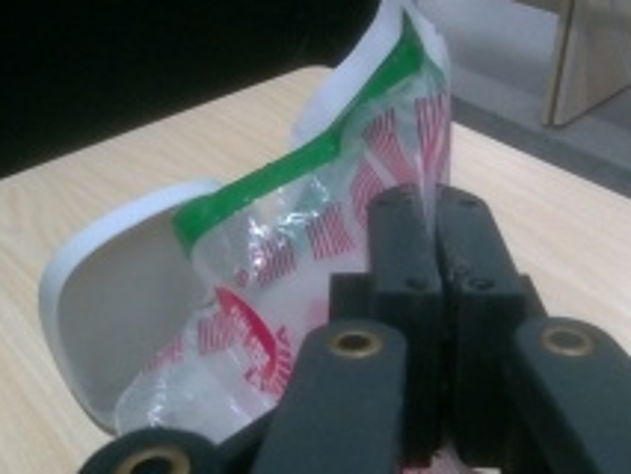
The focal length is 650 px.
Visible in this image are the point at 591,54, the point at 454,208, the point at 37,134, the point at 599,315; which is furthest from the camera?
the point at 591,54

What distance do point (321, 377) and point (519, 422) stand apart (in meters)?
0.02

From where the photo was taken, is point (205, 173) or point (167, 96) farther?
point (167, 96)

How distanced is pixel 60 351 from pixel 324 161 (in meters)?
0.10

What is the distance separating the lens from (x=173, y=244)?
205 millimetres

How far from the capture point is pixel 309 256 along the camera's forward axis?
0.13m

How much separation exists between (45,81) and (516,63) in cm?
169.4

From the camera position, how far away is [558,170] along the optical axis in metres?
0.52

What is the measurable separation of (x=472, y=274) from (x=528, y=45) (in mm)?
2431

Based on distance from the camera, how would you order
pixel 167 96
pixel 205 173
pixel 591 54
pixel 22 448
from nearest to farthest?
1. pixel 22 448
2. pixel 205 173
3. pixel 167 96
4. pixel 591 54

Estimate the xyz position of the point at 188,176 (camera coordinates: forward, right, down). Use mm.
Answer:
(535, -103, -50)

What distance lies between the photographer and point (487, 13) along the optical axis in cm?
251.2

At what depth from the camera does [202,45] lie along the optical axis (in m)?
1.17

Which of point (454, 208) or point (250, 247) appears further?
point (250, 247)

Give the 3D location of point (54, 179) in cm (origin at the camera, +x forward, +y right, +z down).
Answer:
(53.8, -21.1, -4.8)

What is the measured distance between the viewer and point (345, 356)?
6.9 cm

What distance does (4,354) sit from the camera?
393 millimetres

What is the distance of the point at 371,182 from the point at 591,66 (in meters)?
1.88

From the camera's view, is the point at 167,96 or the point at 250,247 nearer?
the point at 250,247

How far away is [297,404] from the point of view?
62mm

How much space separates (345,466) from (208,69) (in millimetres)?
1203

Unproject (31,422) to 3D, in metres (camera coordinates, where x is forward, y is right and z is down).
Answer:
(0.355, -0.148, 0.097)

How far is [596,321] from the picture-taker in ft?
1.27
